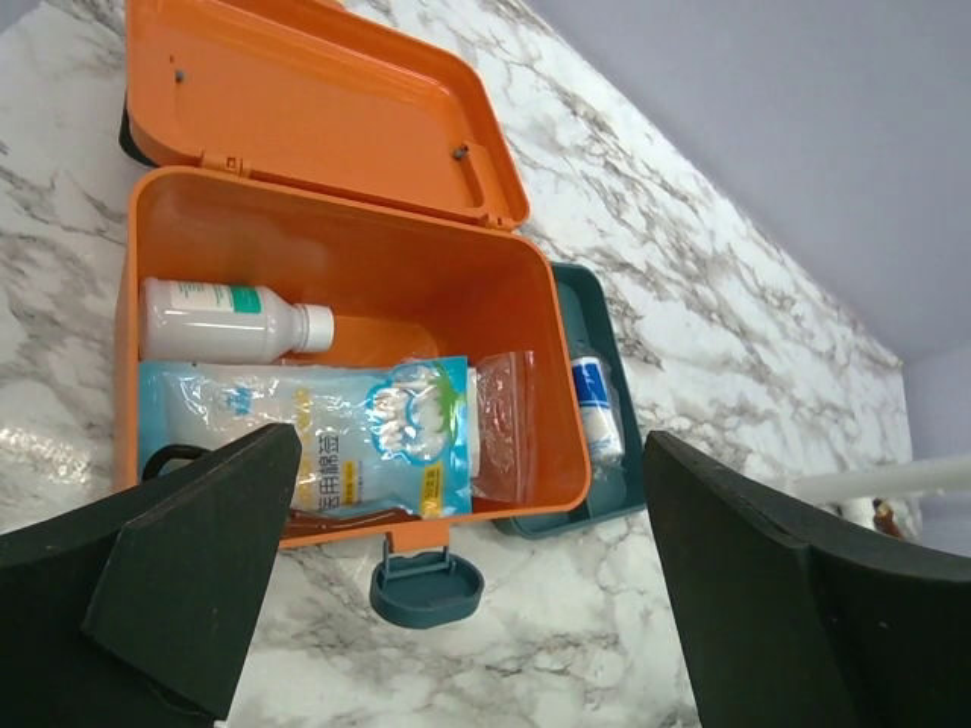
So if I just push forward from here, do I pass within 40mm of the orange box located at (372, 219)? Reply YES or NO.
NO
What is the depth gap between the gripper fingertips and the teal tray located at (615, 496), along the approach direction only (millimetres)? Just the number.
159
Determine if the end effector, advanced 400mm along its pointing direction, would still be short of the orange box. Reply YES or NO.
NO
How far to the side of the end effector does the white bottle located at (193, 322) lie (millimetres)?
left 144
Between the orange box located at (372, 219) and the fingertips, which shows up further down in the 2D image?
the fingertips
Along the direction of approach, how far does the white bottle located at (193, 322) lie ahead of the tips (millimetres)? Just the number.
131
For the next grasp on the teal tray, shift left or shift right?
right
